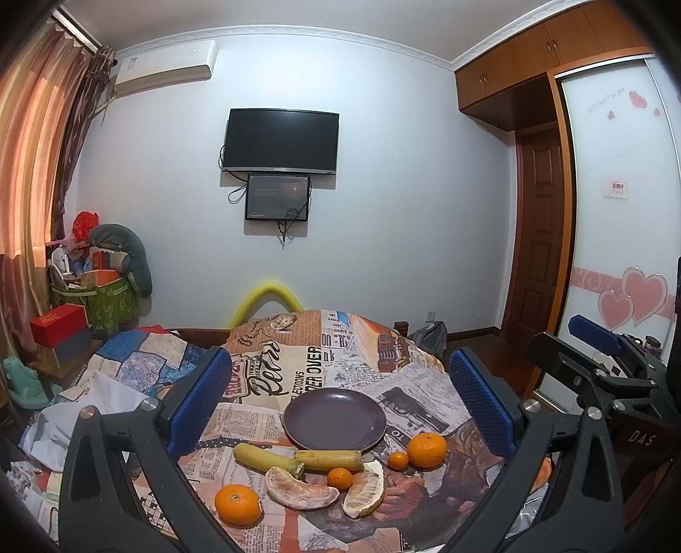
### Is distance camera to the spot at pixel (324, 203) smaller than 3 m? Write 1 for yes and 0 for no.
1

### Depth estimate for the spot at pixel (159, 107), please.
approx. 1.24 m

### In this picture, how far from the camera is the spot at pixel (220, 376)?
approx. 0.10 m

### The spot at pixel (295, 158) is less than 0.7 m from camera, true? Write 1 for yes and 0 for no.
0

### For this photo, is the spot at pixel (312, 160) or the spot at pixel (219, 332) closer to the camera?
the spot at pixel (219, 332)

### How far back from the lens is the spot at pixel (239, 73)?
approx. 1.34 m

